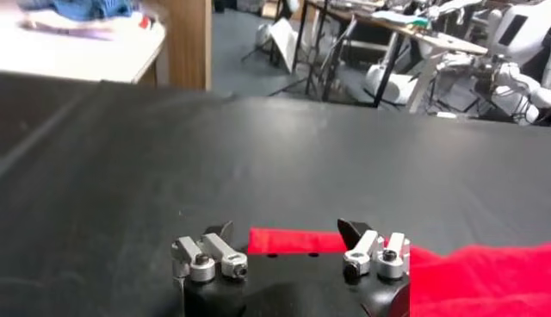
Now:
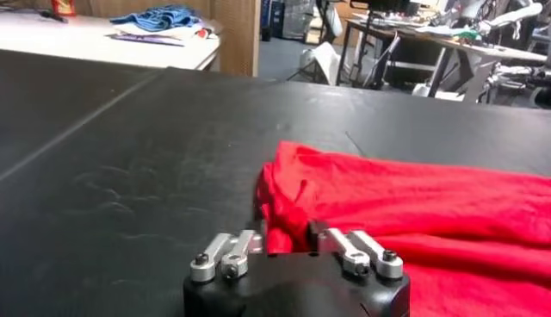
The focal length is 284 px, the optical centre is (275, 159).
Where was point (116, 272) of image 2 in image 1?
out of view
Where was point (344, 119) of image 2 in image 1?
[308, 150]
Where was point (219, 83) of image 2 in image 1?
[166, 104]
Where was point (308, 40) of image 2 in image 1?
[264, 13]
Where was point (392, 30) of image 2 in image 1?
[349, 12]
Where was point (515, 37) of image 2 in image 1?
[459, 23]
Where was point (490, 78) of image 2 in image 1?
[438, 66]
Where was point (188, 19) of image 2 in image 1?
[124, 7]
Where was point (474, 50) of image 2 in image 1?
[426, 41]
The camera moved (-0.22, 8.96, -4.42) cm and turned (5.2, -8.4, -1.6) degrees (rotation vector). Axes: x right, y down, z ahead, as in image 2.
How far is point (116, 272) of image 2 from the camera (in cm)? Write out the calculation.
Same point in image 1: out of view, so can't triangulate
Depth by eye ~ 17.6 cm
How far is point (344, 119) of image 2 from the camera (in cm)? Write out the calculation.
Same point in image 1: (308, 150)
Lens distortion: small
With the camera's turn undone = (308, 150) rotated by (-5.2, 8.4, 1.6) degrees = (351, 178)
Parallax in y = 178 - 119 = 59 px
Pixels from centre = 178 - 159 = 19 px
Depth = (focal length * move down - pixels from centre * move ahead) / parallax = (284 * 8.96 - 19 * (-4.42)) / 59 = (2544.64 - (-83.98)) / 59 = 2628.62 / 59 = 44.6 cm
